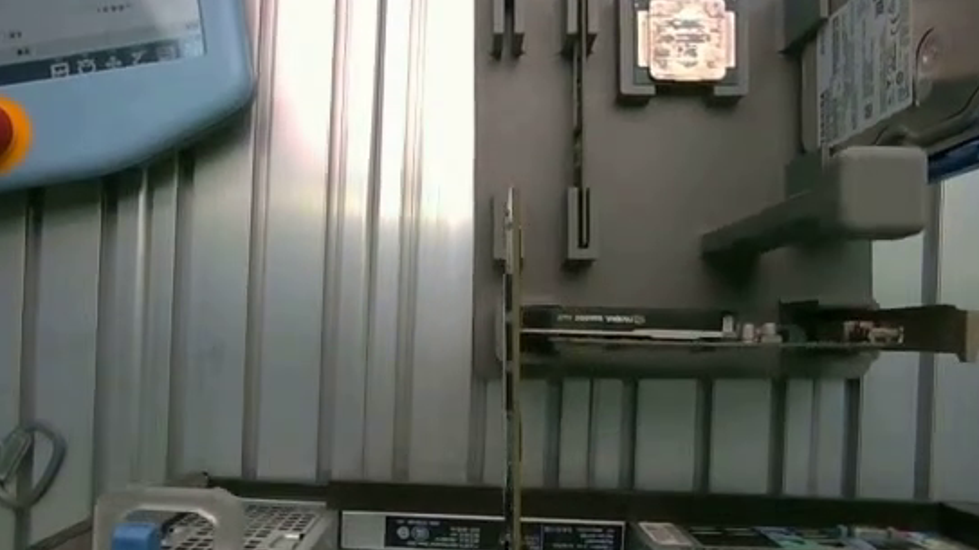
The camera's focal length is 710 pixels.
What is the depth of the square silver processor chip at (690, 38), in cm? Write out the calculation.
True size ≈ 4.3 cm
Edge pixels: (649, 38), (734, 38)
Size in the image = 734 − 649 = 85 px
Depth = focal length × true size / size in the image = 710 × 4.3 / 85 = 35.9 cm
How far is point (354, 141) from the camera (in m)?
0.372
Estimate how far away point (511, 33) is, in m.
0.361
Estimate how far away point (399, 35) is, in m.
0.374
